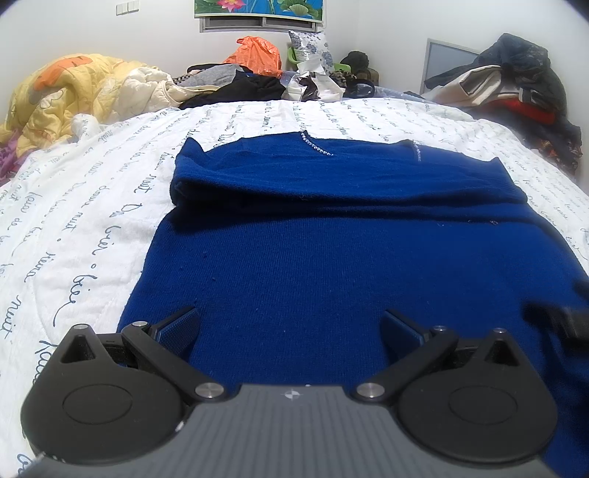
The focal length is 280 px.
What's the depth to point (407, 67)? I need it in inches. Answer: Approx. 84.7 in.
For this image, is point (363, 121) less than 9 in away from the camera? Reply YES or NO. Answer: NO.
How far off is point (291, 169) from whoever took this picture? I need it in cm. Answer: Approx. 27.5 cm.
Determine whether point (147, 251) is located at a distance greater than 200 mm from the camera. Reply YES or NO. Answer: NO.
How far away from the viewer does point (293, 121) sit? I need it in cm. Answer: Approx. 47.0 cm.
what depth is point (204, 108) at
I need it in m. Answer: Approx. 0.578 m.
